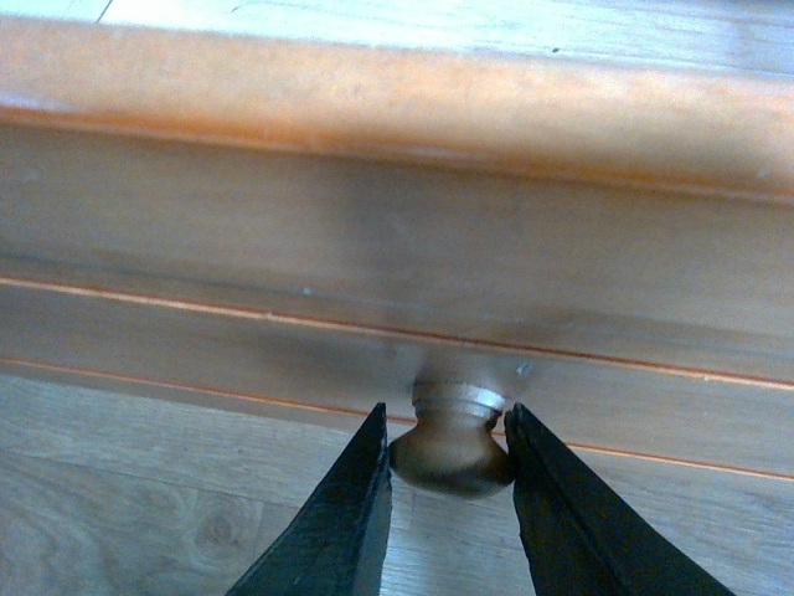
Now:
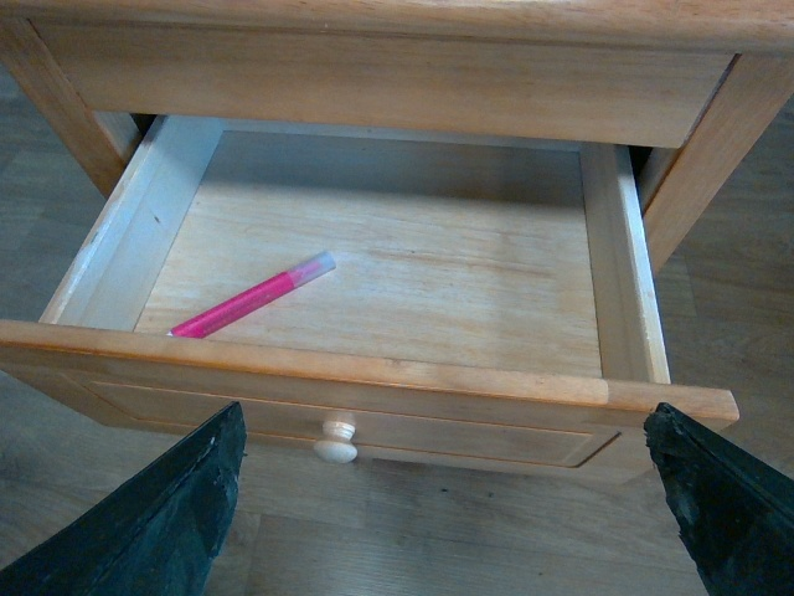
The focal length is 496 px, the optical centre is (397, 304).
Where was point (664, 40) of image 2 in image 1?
out of view
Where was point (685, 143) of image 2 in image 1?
out of view
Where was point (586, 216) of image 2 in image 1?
out of view
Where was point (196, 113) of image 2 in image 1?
out of view
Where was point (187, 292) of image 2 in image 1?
hidden
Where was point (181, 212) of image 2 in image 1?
out of view
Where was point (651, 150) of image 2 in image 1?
out of view
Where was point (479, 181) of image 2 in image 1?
out of view
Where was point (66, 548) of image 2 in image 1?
on the gripper
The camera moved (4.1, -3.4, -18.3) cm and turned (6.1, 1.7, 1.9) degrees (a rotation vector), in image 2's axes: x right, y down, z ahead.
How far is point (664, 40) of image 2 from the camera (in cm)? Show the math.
Same point in image 1: out of view, so can't triangulate
Depth ≈ 22.4 cm
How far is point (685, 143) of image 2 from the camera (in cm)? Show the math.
Same point in image 1: out of view, so can't triangulate
Depth ≈ 28.2 cm
